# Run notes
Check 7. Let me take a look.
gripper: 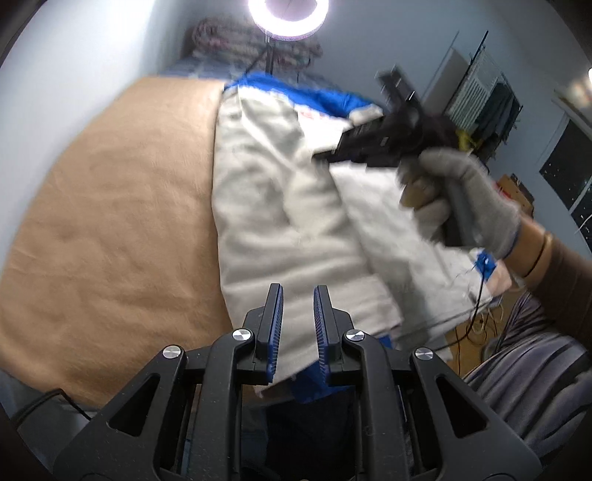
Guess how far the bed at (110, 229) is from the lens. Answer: 16 cm.
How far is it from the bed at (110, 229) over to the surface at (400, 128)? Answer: 28 cm.
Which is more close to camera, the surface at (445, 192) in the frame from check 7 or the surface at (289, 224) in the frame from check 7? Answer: The surface at (445, 192) in the frame from check 7.
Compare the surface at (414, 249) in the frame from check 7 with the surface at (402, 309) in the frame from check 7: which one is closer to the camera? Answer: The surface at (402, 309) in the frame from check 7.
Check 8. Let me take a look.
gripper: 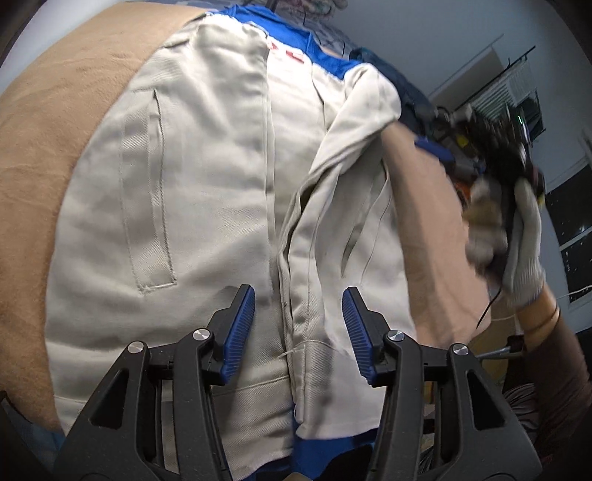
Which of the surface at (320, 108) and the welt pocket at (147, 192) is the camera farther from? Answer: The surface at (320, 108).
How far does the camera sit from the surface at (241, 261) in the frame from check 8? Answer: 13 cm.
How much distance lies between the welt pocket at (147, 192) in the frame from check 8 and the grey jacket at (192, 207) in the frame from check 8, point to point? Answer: 3 cm.
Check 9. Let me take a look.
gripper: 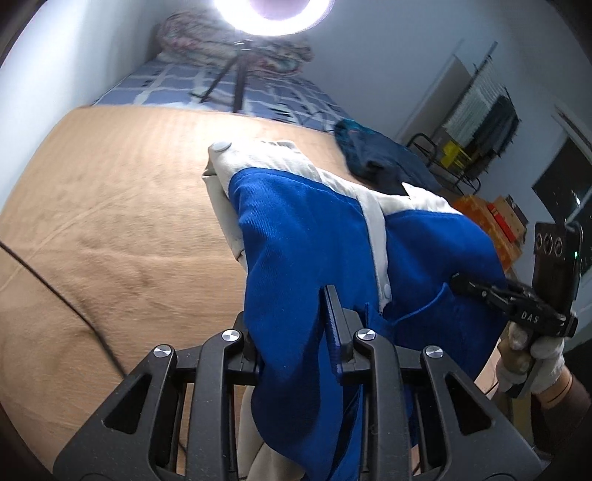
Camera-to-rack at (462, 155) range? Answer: 175 cm.
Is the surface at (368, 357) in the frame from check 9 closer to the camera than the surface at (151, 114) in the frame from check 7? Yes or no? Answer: Yes.
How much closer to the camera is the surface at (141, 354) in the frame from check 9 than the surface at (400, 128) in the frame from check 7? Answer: 4 cm.
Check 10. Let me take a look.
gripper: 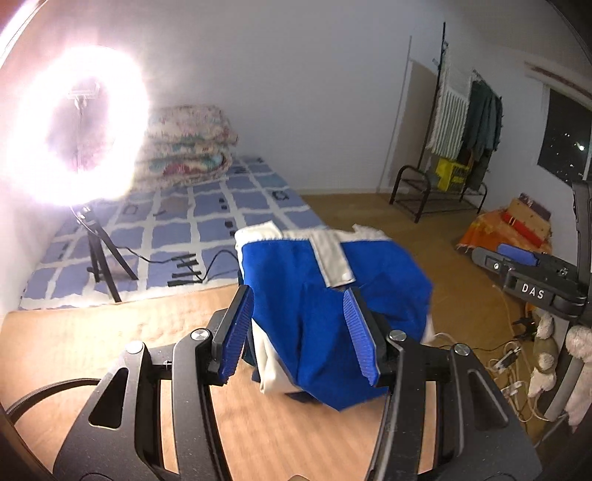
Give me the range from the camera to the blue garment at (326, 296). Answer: 31 cm.
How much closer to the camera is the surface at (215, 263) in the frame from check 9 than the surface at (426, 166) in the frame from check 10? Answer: 140 cm.
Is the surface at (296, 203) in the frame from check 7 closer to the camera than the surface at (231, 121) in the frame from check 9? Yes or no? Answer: Yes.
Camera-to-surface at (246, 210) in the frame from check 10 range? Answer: 77 cm.
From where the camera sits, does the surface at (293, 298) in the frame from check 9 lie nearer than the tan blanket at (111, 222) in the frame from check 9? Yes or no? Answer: Yes.
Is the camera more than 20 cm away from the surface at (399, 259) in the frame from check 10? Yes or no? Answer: Yes.
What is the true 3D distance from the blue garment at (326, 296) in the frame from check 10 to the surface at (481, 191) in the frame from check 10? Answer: 284 cm.
